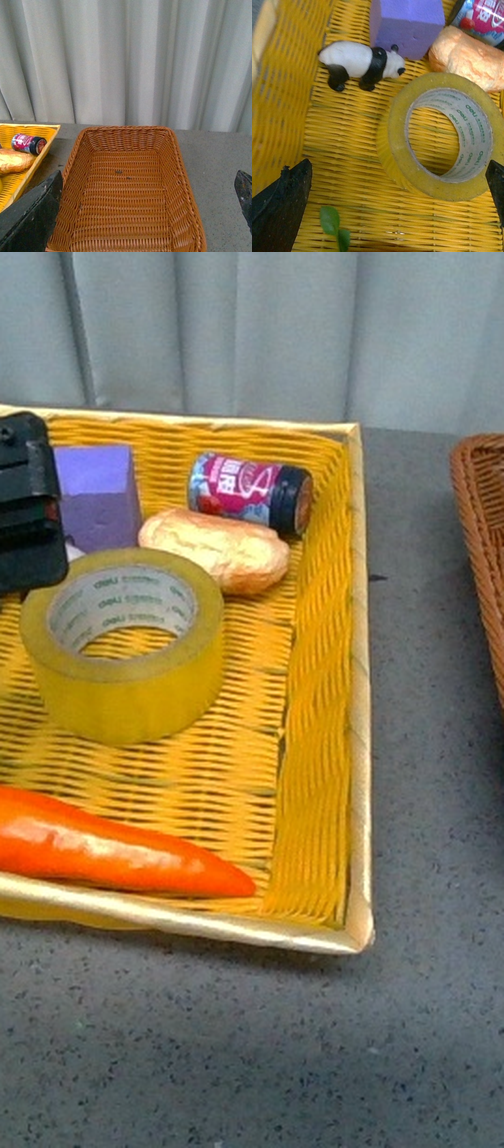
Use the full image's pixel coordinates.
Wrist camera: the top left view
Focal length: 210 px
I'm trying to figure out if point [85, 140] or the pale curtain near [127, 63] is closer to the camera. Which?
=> point [85, 140]
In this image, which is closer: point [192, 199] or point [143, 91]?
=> point [192, 199]
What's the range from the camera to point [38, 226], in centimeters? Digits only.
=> 8.1
